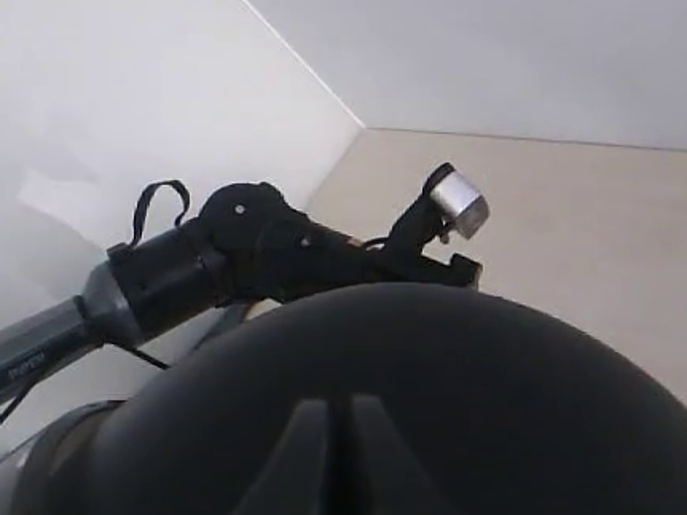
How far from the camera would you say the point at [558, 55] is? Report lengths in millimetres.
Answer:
Approx. 647mm.
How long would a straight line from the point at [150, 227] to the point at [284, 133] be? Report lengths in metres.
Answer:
Approx. 0.214m.
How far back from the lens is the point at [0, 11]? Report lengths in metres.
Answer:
Approx. 0.811m.
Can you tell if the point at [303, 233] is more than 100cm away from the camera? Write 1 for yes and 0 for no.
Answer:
0
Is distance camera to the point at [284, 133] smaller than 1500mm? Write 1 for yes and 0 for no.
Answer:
1
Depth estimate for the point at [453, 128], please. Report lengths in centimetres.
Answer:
Approx. 90.4cm.
